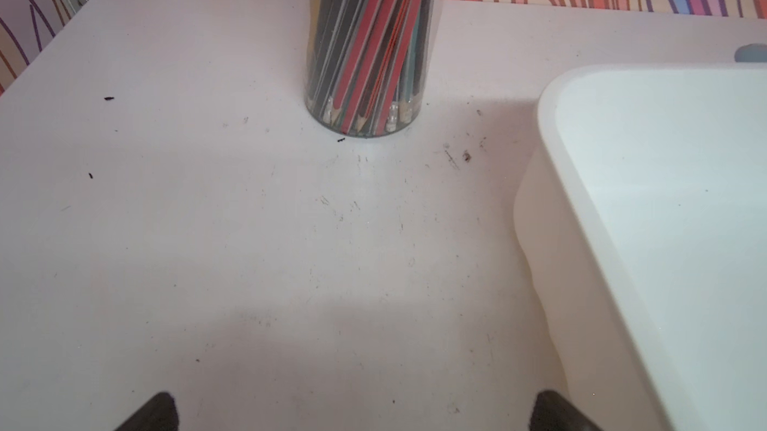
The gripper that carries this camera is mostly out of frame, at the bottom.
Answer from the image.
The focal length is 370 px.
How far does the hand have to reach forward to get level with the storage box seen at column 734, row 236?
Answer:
107 mm.
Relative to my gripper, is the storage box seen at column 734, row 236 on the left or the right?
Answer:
Right.
